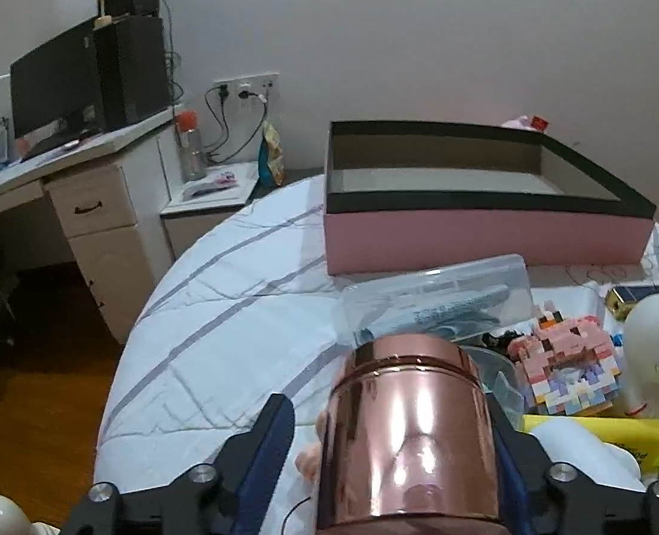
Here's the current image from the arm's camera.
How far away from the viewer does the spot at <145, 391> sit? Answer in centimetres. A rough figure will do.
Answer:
About 17 cm
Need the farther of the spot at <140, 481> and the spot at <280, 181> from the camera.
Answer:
The spot at <280, 181>
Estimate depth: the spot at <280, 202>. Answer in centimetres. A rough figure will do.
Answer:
About 36 cm
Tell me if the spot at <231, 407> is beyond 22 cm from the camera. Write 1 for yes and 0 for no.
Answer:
0
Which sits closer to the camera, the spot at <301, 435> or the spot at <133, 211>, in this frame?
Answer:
The spot at <301, 435>
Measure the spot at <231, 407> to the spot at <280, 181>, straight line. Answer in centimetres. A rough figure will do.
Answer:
About 118 cm
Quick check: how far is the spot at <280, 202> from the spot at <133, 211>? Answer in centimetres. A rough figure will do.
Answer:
About 78 cm
